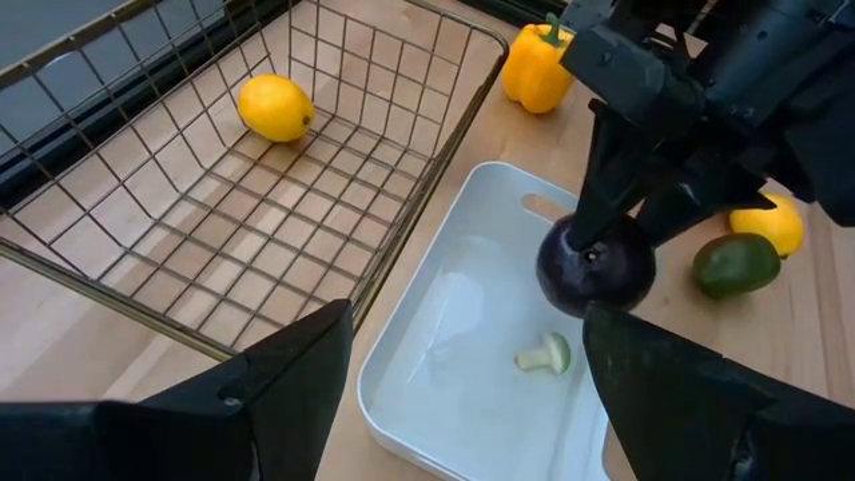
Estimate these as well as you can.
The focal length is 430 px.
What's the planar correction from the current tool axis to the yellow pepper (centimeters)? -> Right by 9.0 cm / up by 7.4 cm.
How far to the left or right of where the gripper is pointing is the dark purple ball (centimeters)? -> Right by 8.5 cm.
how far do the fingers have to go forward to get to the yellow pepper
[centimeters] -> Around 35.4 cm.
